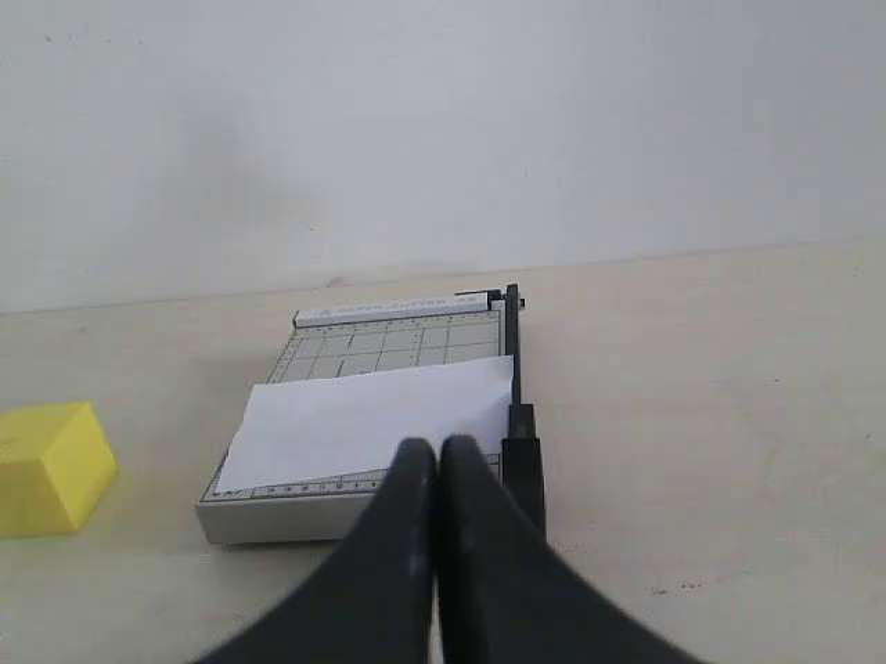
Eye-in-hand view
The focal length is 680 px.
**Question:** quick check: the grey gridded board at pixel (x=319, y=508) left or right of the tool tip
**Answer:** Left.

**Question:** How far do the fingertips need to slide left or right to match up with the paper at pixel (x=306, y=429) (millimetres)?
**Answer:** Left by 83 mm.

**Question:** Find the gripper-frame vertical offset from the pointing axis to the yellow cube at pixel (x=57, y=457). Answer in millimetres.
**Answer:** Down by 170 mm.

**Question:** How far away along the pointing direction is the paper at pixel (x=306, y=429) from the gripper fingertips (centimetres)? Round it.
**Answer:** 28 cm.

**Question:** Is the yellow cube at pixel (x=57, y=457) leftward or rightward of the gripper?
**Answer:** Left.

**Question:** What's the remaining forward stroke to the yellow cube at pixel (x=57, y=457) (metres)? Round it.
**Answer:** 0.27 m.

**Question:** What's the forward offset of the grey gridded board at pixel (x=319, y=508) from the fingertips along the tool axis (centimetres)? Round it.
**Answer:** 22 cm.

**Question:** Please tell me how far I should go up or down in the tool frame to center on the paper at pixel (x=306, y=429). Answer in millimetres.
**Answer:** Down by 158 mm.

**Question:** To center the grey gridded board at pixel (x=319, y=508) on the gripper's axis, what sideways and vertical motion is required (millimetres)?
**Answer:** Left by 65 mm, down by 170 mm.

